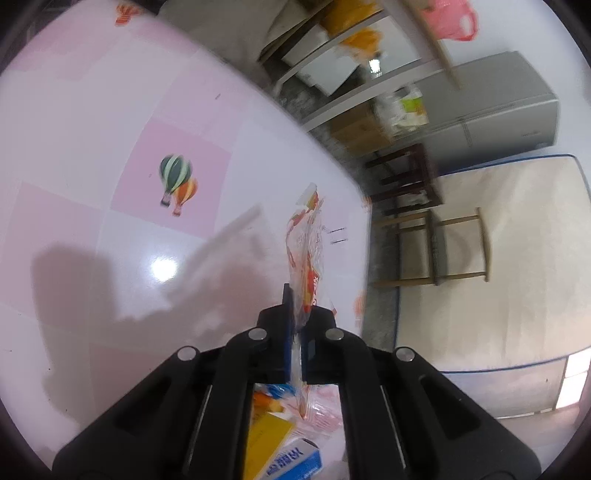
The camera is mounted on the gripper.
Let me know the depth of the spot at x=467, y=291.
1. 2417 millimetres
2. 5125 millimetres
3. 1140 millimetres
3
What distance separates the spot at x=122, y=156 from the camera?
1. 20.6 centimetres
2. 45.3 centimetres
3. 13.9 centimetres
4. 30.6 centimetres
3
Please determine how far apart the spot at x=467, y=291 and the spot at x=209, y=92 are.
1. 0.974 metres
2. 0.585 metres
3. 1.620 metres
3
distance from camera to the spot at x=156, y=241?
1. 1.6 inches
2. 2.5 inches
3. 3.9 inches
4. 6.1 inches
4
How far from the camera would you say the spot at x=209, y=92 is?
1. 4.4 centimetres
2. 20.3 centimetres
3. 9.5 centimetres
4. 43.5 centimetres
2
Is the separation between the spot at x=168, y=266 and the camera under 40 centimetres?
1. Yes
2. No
1
